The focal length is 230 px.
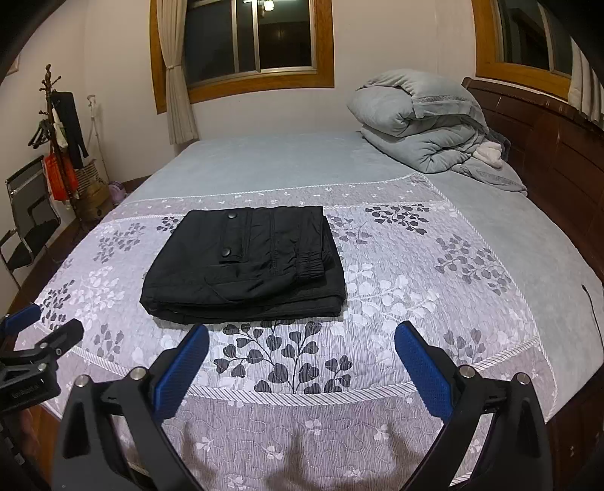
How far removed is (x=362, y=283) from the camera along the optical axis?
1.270 ft

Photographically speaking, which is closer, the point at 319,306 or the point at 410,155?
the point at 319,306

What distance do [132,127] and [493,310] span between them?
9.381 ft

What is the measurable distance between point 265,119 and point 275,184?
1.403m

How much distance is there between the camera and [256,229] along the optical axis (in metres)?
0.382

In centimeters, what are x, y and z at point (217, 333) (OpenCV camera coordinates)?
(-12.8, 11.6, 32.0)

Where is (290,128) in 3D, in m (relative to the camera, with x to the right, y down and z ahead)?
(-0.104, -1.139, 1.830)

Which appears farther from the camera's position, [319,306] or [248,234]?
[248,234]

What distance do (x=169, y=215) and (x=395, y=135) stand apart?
0.963m

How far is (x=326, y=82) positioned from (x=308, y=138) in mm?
873

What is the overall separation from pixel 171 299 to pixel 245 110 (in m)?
1.985

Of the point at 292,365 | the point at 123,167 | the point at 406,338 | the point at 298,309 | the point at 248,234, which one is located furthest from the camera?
the point at 123,167

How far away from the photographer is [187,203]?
0.701 m

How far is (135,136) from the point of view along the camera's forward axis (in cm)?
169.8

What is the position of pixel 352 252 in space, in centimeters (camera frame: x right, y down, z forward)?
(10.2, -0.9, 45.6)

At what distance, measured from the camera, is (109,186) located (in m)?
1.753

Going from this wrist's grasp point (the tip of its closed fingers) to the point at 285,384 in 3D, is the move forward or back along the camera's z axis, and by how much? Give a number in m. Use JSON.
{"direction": "forward", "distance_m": 0.135}

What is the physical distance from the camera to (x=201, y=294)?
29.5cm

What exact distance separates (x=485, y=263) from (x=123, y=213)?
3.733ft

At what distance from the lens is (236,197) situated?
716 mm

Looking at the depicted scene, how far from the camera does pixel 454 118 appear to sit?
0.745 m

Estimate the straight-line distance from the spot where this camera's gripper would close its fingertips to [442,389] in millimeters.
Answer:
84

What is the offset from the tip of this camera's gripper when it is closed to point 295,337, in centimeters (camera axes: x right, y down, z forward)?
(-1.0, 7.7, 18.5)

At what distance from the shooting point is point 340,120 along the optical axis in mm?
1785

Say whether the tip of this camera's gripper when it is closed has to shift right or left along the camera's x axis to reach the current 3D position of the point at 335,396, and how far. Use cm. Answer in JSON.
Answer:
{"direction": "right", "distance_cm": 4.1}

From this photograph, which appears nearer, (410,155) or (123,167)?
(410,155)

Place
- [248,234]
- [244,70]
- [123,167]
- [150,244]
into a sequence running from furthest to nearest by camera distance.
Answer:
[123,167] → [244,70] → [150,244] → [248,234]
